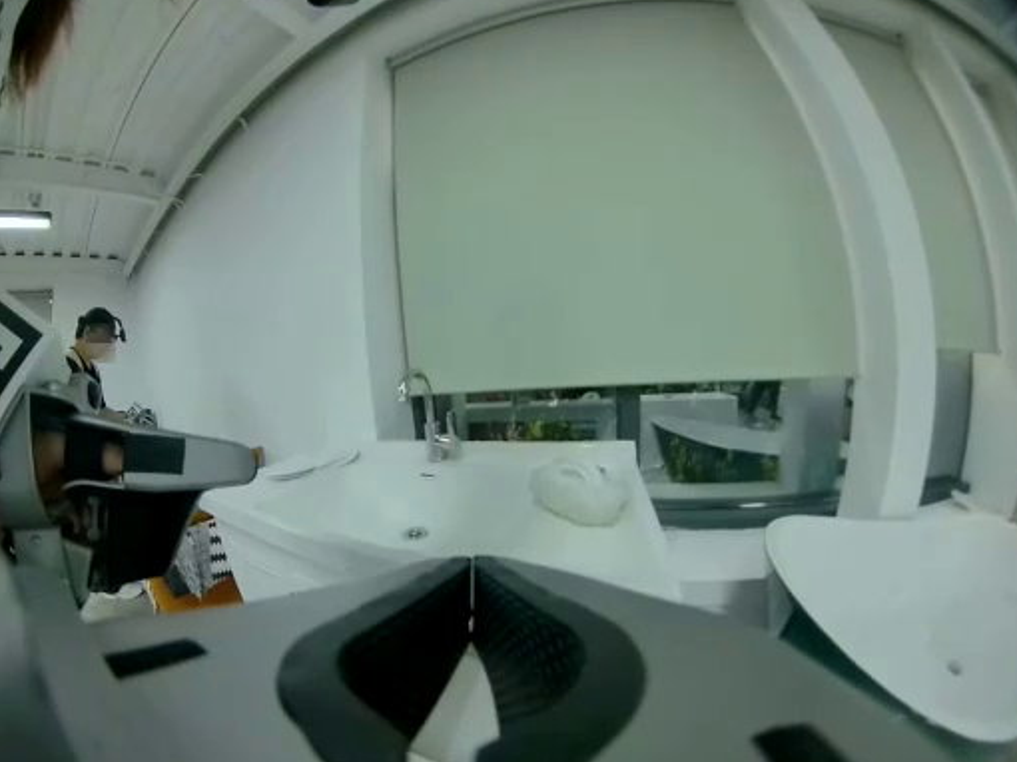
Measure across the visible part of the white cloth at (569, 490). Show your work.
True size ≈ 16.8 cm
Endpoints: (531, 484), (628, 501)
Size in the image = √((628 − 531)² + (501 − 484)²) = 98 px
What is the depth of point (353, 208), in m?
0.881
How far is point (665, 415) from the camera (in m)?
1.408
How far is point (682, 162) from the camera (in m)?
0.664
